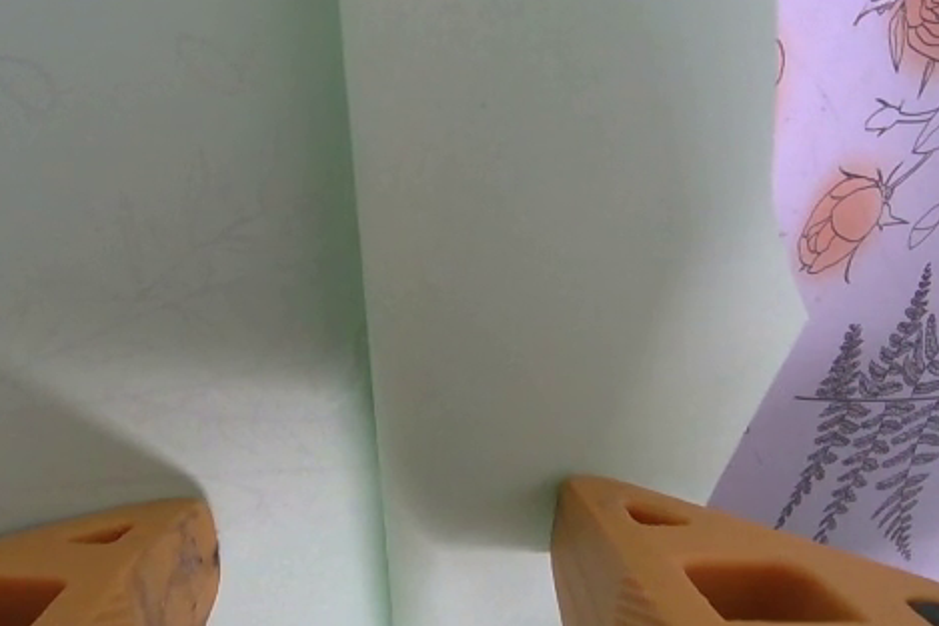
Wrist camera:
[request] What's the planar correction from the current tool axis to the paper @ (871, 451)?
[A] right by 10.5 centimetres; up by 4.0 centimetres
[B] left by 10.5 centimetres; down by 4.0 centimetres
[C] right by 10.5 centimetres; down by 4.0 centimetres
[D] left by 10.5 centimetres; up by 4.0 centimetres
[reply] [C] right by 10.5 centimetres; down by 4.0 centimetres
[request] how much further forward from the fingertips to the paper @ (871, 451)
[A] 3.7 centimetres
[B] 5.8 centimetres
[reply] [B] 5.8 centimetres
